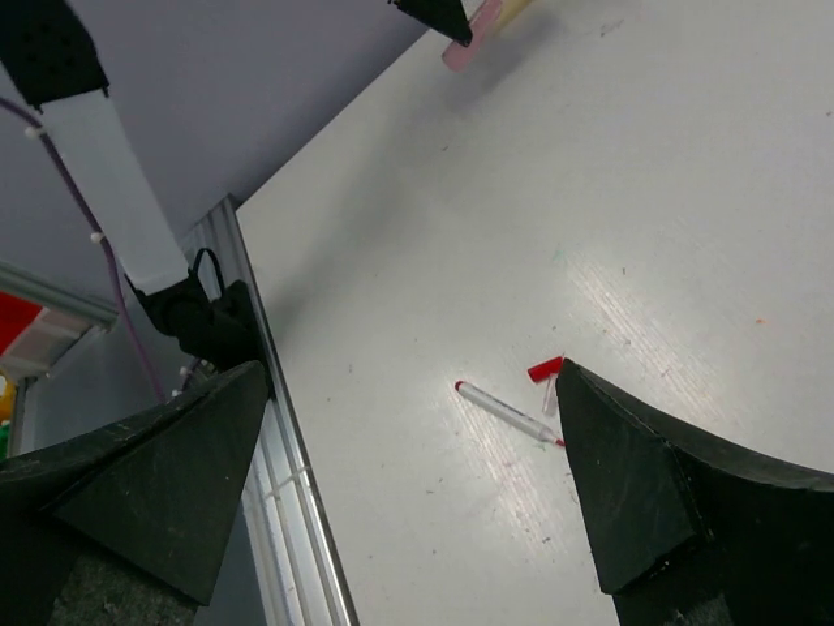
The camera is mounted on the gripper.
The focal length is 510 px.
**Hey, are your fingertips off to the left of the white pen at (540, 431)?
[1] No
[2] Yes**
2

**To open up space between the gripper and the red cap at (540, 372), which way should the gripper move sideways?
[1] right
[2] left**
2

